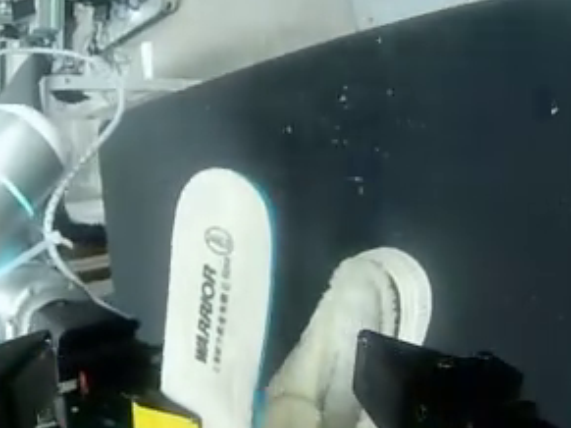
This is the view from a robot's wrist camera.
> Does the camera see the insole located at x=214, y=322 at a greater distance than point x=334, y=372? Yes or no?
no
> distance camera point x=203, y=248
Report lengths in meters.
0.187 m
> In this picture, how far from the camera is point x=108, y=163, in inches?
27.0 in
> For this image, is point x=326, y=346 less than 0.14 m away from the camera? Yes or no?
no
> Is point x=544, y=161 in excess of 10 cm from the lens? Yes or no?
yes
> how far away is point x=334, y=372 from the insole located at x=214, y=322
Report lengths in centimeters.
16.8 cm
